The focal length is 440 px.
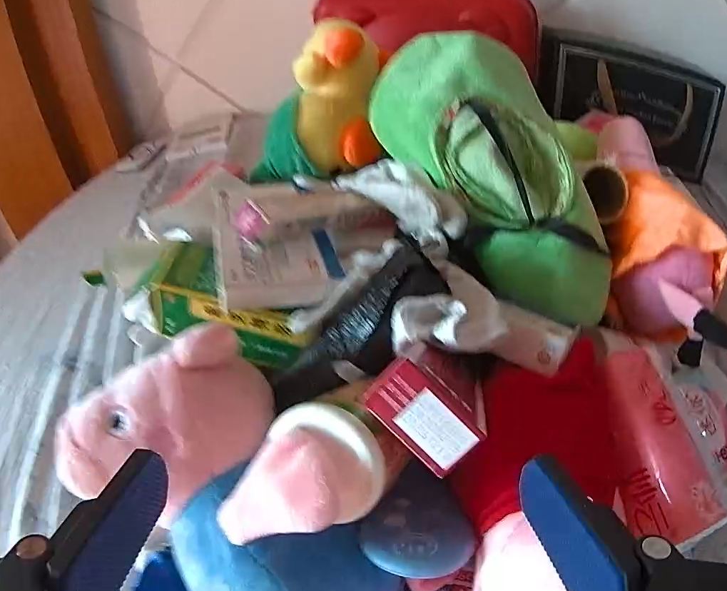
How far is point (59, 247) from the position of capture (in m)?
0.520

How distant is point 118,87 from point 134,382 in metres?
0.843

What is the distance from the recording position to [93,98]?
2.157ft

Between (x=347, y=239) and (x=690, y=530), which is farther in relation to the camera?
(x=347, y=239)

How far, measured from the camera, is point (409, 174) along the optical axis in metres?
0.293

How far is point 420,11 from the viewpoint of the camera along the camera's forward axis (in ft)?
1.579

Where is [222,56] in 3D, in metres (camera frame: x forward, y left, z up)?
(0.711, 0.256, 0.458)

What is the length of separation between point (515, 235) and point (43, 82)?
0.873m

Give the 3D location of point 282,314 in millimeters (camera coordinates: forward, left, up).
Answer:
(258, 48, -11)

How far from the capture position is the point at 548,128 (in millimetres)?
286

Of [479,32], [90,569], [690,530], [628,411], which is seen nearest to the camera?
[90,569]

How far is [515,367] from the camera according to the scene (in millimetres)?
228

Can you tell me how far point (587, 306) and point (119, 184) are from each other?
69.0cm

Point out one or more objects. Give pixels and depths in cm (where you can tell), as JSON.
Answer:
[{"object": "red-dressed pig plush", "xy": [542, 561]}, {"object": "round table", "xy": [7, 362], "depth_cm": 36.7}, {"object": "blue-bodied pig plush", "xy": [227, 490], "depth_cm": 17.6}, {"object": "green box", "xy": [214, 304], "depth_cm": 25.6}, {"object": "red handbag", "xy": [428, 4], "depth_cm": 47.5}, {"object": "green cloth bag", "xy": [492, 168], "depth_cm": 27.5}]

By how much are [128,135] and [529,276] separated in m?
0.866

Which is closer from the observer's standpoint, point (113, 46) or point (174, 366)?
point (174, 366)

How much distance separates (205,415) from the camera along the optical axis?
19.6 cm

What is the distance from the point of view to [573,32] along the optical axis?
21.57 inches
